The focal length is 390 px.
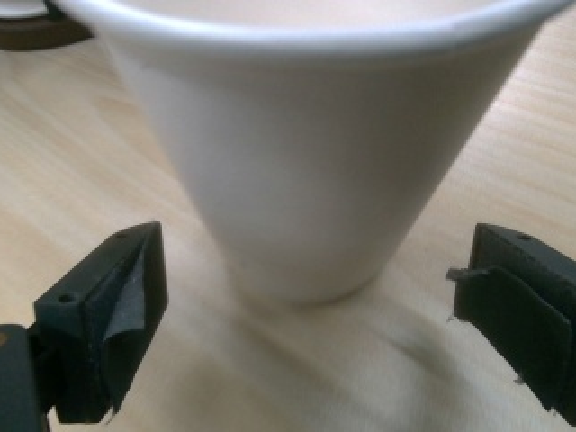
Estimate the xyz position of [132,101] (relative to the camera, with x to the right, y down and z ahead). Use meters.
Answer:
(-0.074, -0.054, 0.183)

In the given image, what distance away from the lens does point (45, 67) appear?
0.665 feet

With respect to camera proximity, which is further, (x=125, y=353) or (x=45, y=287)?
(x=45, y=287)

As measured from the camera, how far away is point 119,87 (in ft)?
0.624

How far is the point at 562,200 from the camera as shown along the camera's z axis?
0.467 feet

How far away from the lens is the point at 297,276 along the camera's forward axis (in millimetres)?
104

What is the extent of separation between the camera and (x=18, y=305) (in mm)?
125

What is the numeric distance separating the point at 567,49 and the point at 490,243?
0.167 metres

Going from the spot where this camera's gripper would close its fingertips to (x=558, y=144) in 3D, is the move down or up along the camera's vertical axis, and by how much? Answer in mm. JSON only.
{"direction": "up", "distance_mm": 35}

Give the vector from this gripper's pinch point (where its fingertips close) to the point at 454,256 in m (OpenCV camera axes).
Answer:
(0.049, 0.007, 0.018)

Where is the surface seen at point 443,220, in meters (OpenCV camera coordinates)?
(0.055, 0.002, 0.139)

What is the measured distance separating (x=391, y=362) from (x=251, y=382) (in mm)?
40

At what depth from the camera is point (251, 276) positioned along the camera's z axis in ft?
0.387

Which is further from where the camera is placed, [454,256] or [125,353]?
[454,256]

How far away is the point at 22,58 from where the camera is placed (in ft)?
0.682

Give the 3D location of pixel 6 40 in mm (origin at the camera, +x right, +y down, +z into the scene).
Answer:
(-152, -95, 206)

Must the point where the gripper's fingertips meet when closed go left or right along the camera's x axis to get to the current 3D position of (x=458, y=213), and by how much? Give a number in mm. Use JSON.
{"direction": "right", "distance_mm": 54}

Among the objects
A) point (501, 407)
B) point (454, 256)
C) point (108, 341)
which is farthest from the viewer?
point (454, 256)

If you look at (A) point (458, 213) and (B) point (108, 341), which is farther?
(A) point (458, 213)

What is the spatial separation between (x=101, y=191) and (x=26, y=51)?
12.4cm

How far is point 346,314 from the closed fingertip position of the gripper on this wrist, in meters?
0.028

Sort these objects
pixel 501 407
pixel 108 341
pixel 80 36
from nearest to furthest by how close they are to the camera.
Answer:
pixel 108 341 < pixel 501 407 < pixel 80 36

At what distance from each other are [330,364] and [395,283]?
3.3 centimetres

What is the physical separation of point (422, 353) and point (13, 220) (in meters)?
0.151

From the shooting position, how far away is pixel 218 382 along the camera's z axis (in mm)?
110

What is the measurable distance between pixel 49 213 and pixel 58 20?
0.124 m

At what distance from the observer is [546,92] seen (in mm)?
176
